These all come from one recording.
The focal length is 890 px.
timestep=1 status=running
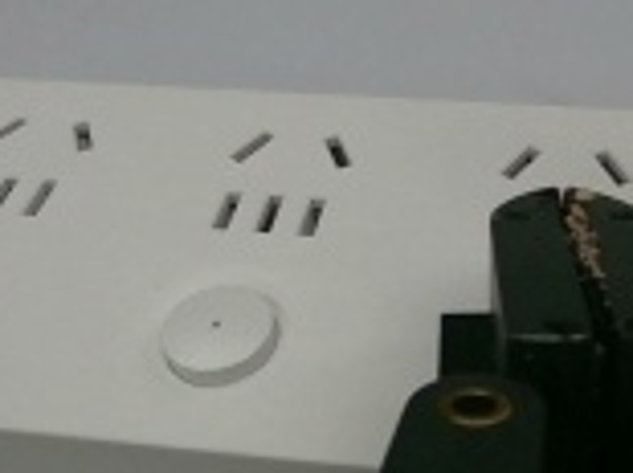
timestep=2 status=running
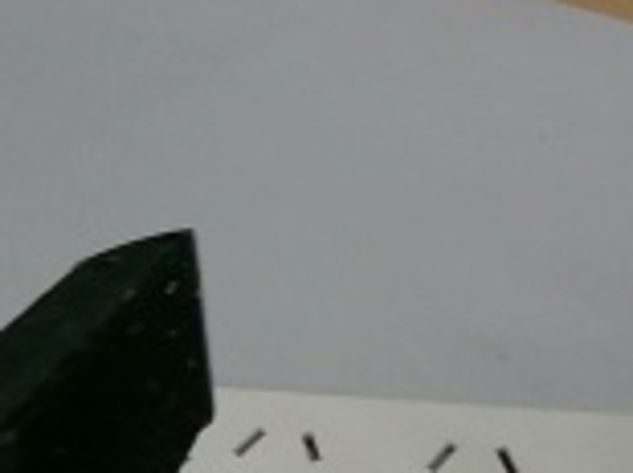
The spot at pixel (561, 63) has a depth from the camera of fourteen inches.
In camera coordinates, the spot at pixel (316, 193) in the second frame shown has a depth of twelve inches.
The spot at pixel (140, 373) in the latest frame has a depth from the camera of three inches.
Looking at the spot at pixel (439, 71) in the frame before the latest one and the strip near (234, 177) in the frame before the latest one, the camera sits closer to the strip near (234, 177) in the frame before the latest one.
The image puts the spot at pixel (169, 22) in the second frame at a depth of seventeen inches.
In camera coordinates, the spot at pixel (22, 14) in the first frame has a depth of ten inches.
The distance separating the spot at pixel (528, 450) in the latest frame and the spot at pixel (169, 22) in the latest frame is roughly twelve inches.
